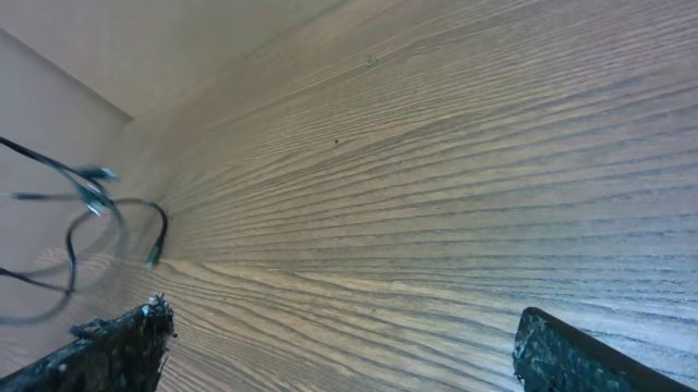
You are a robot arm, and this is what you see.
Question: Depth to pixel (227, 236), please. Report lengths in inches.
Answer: Approximately 13.7 in.

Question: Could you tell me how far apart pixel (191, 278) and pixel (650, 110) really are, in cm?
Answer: Roughly 37.2 cm.

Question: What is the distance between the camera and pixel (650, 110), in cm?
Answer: Looks like 16.9 cm.

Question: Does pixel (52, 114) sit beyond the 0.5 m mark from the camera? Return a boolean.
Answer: True

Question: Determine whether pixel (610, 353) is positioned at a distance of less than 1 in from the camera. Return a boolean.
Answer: False

